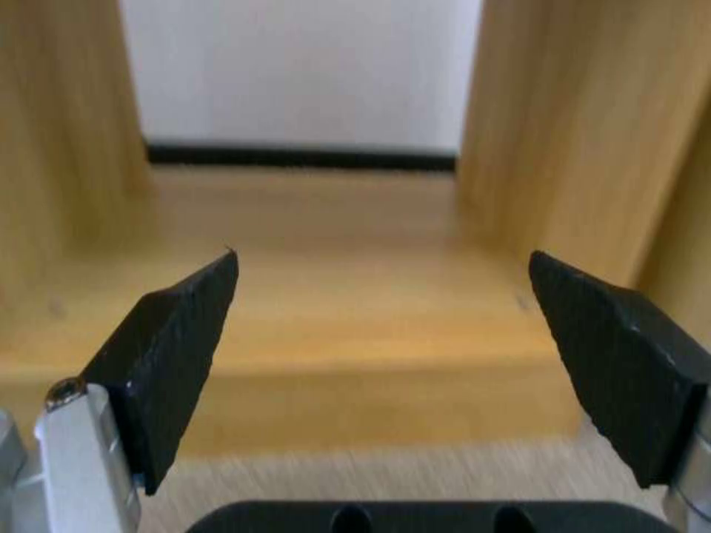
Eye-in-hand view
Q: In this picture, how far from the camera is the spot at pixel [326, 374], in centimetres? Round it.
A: I'd say 38 centimetres.
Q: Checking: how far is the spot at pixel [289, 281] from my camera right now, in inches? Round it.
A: Maybe 19 inches.
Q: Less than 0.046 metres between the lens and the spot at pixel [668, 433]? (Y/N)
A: N
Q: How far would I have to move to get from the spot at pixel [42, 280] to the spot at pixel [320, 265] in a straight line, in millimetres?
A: I get 330 millimetres.
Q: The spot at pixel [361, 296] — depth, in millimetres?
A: 462 millimetres or so.
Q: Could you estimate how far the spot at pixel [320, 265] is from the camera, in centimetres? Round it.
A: It's 50 centimetres away.
